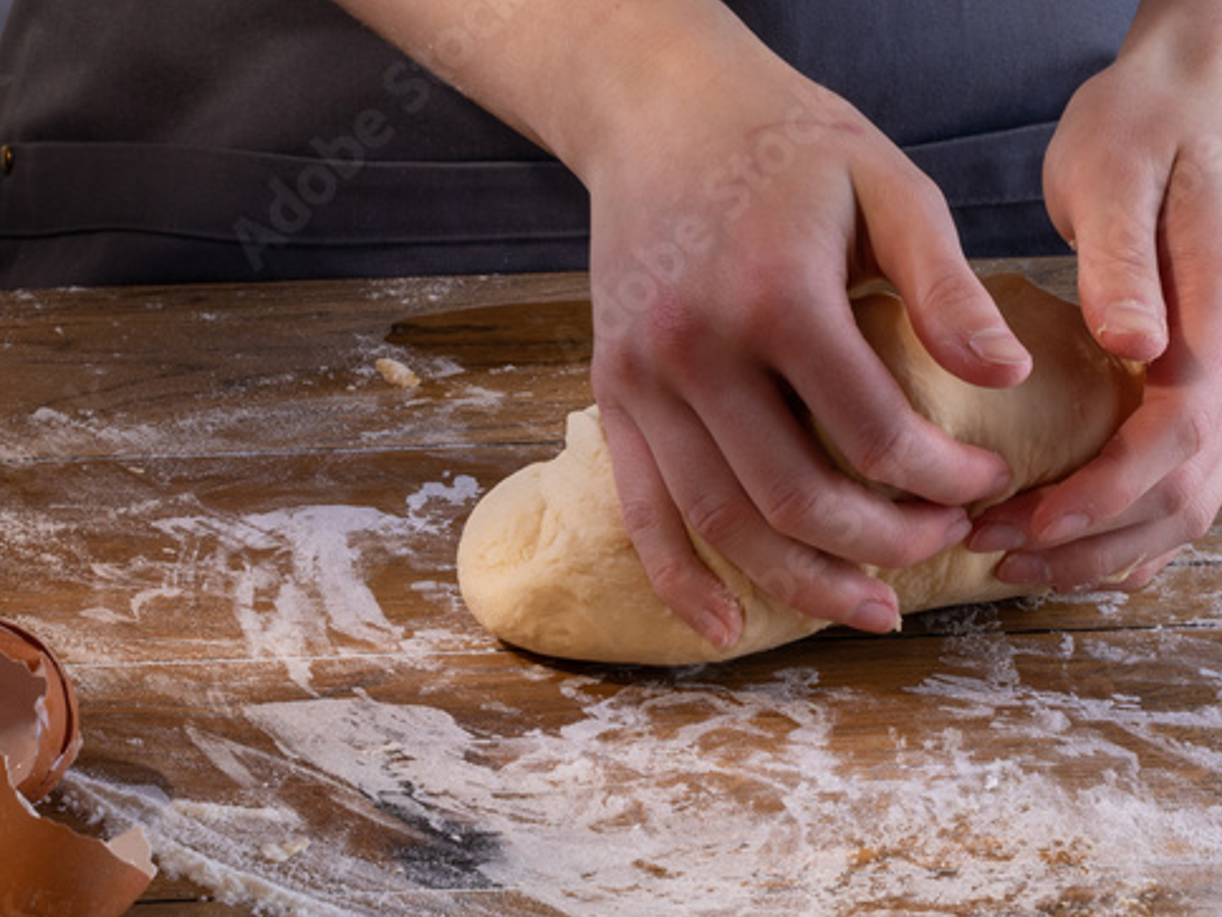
less depth (the dough vs the spot at x=372, y=198) - the dough
the spot at x=314, y=117 z-depth - 113.8 cm
camera distance difference the spot at x=480, y=410 vs the spot at x=609, y=703 - 17.1 cm
real distance the dough located at x=597, y=567 to the spot at x=372, y=198 - 33.1 cm
